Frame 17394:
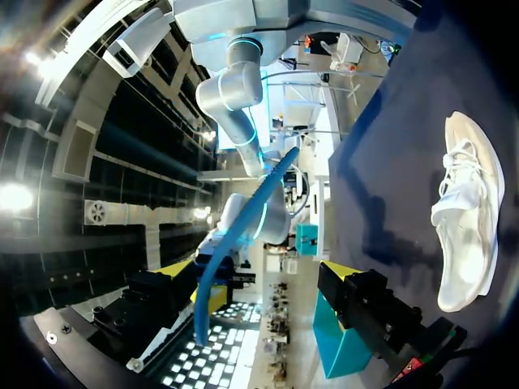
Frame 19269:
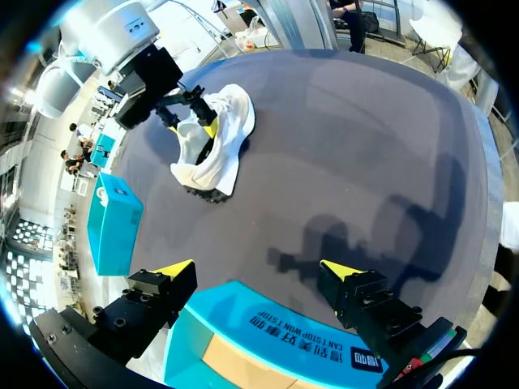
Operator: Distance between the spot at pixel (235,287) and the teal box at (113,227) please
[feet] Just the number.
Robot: 1.4
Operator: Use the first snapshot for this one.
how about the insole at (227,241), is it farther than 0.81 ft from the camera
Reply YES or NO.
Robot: NO
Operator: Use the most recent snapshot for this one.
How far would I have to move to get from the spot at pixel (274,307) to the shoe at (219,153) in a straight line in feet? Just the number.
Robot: 0.9
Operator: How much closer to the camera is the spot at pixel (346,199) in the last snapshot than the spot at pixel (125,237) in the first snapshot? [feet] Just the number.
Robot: 10.5
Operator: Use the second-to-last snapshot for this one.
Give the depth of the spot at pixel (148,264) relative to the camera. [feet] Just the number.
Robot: 13.9
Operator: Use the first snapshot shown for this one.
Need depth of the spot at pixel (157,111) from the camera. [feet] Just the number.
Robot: 12.3
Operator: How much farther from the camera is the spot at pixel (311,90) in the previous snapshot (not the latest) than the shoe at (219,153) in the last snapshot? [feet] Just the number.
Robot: 8.2
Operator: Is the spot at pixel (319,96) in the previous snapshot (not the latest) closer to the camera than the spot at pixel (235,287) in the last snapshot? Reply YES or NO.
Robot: NO
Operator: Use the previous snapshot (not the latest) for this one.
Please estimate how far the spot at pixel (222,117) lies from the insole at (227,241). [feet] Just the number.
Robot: 1.4
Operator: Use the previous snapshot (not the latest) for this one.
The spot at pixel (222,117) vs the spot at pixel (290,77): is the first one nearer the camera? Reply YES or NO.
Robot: YES
